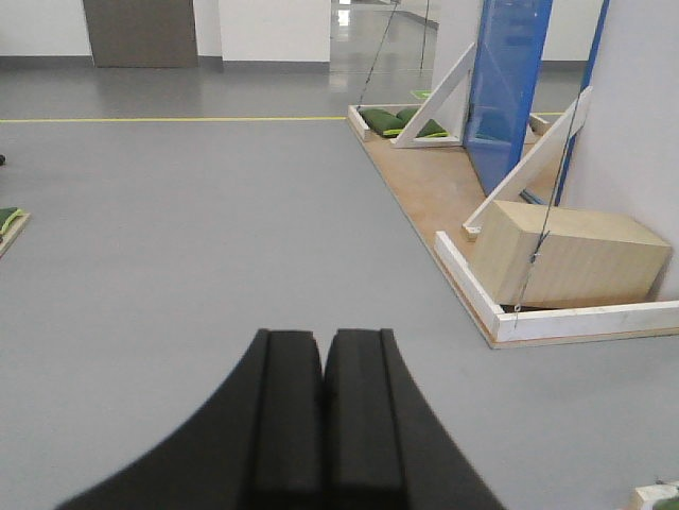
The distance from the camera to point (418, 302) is one hundred sixty-eight centimetres.
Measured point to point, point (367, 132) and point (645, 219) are one hundred seventy centimetres apart.
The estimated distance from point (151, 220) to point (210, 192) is thirty-four centimetres.
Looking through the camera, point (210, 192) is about two hundred forty-one centimetres away.
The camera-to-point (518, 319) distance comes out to one hundred forty-six centimetres.
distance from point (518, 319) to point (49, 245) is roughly one hundred sixty-four centimetres
